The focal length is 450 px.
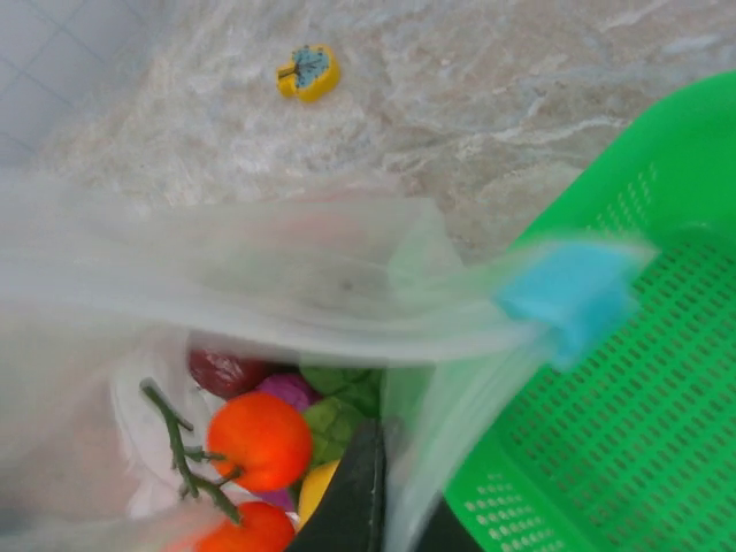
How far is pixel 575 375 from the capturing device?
0.27m

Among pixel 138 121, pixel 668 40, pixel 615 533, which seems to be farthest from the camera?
pixel 138 121

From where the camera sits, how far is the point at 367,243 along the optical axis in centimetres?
34.7

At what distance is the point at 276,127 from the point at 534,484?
1.121 ft

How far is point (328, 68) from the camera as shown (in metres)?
0.38

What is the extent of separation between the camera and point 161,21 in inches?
19.28

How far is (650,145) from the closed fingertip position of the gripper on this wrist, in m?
0.20

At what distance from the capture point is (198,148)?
421mm

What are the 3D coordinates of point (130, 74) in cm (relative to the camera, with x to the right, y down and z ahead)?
(-26.1, -21.9, 48.0)

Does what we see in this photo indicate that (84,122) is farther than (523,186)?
Yes

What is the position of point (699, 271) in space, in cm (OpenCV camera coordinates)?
(19.6, -0.3, 26.7)

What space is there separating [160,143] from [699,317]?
1.522 ft

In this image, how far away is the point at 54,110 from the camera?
535mm

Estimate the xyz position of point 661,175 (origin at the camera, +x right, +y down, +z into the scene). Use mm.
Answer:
(150, -52, 230)

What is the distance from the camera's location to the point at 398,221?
0.34m

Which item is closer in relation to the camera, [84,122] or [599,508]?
[599,508]

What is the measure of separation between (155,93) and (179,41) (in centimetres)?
6.4

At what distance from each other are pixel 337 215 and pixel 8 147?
0.44 metres

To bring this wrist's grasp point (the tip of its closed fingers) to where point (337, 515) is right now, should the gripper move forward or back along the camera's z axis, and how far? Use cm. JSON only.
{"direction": "back", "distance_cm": 3.7}

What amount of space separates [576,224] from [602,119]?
151 millimetres

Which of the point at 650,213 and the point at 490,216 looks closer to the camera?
the point at 650,213

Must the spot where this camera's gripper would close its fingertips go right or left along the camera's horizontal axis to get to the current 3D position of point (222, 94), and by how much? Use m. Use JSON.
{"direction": "left", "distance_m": 0.146}

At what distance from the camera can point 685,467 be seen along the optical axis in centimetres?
24.4

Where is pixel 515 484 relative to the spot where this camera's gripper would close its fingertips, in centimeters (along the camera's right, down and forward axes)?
(7.7, 8.0, 15.2)

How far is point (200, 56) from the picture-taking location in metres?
0.46

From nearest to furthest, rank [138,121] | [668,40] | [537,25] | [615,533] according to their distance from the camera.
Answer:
1. [615,533]
2. [668,40]
3. [537,25]
4. [138,121]

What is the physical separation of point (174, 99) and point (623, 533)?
1.665 feet
